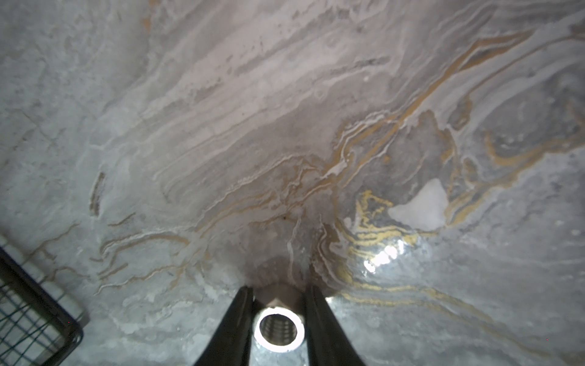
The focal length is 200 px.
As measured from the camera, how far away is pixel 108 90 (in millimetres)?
90

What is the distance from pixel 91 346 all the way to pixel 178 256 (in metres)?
0.09

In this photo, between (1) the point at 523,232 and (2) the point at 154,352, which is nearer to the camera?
(1) the point at 523,232

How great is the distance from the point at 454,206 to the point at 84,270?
18.5 cm

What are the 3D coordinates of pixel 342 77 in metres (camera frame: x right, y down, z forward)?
(0.023, -0.036, 0.077)

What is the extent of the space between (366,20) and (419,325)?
12.1cm

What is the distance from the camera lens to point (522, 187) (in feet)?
0.25

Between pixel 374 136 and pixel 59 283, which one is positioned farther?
pixel 59 283

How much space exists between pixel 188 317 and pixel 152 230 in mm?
50

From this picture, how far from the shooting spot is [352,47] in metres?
0.07

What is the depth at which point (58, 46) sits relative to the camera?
0.09m

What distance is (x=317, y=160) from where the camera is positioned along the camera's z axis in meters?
0.08

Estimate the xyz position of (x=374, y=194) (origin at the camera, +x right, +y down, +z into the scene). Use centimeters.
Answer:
(3.8, 0.5, 8.4)

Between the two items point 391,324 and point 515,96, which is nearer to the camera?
point 515,96

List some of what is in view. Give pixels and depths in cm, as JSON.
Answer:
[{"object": "desktop", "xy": [285, 126], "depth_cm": 8.3}, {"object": "nut", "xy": [278, 329], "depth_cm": 9.4}]

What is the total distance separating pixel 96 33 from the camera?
0.09 m

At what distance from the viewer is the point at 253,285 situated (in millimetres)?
101

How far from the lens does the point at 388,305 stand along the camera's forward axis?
0.09 m
